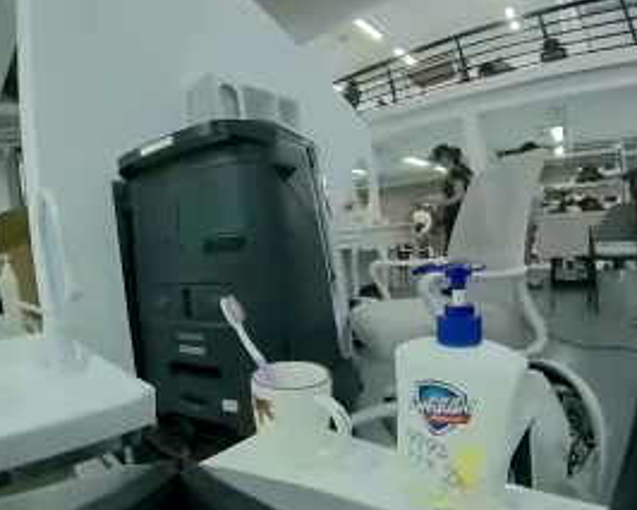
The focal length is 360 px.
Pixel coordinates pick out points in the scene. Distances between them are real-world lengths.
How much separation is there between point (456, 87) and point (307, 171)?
480.6cm

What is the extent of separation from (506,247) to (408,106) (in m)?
4.92

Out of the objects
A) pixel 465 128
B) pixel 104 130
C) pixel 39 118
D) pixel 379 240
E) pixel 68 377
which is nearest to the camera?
pixel 68 377

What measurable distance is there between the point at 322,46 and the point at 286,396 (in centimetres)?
675.1

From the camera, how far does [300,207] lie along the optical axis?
104.2 cm

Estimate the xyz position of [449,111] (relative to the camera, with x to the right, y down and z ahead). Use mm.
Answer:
(1858, -1947, 5140)

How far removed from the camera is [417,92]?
5.48 meters

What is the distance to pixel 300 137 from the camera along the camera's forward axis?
1.10 m

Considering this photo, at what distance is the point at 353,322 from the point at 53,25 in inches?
54.25

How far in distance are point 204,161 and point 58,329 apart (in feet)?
1.89

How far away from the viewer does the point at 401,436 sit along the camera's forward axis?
0.28 metres

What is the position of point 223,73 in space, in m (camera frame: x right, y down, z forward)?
(-0.634, -1.396, 2.583)

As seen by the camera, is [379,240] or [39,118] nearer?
[39,118]

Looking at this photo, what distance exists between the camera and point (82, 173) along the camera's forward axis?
92.3 cm

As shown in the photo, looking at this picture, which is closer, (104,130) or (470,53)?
(104,130)

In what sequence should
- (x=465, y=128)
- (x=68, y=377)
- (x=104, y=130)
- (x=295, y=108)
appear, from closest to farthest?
(x=68, y=377)
(x=104, y=130)
(x=295, y=108)
(x=465, y=128)

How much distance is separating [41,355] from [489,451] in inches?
32.53

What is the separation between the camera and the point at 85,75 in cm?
93.8

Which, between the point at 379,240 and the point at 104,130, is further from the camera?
the point at 379,240

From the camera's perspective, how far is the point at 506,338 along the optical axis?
3.169ft

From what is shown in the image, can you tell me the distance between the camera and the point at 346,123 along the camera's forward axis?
13.151 ft

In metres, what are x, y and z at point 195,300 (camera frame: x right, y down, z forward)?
(-0.333, 0.124, 0.954)

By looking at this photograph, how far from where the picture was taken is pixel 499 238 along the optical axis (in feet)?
3.48
